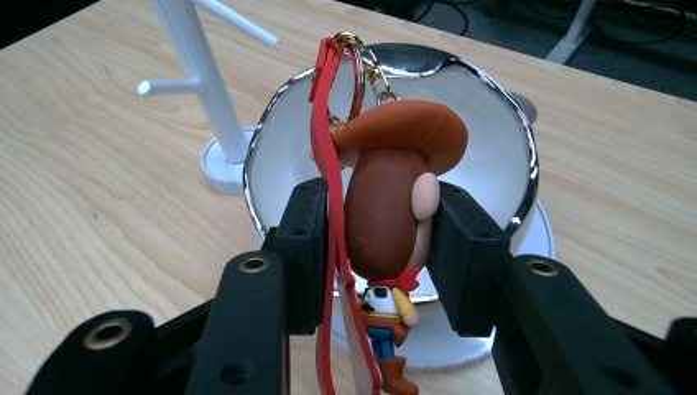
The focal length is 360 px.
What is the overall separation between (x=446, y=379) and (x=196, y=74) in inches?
8.69

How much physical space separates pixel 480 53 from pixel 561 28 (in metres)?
1.413

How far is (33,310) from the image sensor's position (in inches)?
9.06

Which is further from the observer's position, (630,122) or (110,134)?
(110,134)

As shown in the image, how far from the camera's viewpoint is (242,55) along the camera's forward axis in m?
0.383

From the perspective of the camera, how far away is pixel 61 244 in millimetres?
258

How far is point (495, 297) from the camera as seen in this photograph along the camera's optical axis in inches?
2.96

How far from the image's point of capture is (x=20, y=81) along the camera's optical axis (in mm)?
388

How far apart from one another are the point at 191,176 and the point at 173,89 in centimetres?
10.9

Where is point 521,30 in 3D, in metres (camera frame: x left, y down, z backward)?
(-0.713, -0.682, -1.453)

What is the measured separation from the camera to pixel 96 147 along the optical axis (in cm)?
31.7

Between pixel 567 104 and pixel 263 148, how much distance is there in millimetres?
263

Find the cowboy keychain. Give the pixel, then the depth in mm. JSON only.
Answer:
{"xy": [387, 223], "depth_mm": 88}

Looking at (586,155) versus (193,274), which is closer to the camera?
(193,274)

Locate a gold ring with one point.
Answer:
[354,50]

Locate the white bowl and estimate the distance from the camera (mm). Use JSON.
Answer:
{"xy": [493, 140], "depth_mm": 171}

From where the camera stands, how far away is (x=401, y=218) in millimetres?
88

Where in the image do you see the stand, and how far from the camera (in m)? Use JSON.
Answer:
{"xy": [198, 74], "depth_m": 0.210}

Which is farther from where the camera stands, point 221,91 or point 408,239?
point 221,91

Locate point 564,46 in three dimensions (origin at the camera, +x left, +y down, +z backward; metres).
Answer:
(-0.802, -0.555, -1.311)

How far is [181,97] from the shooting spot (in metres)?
0.348

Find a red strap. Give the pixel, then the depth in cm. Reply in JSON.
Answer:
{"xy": [327, 165], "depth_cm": 9.4}
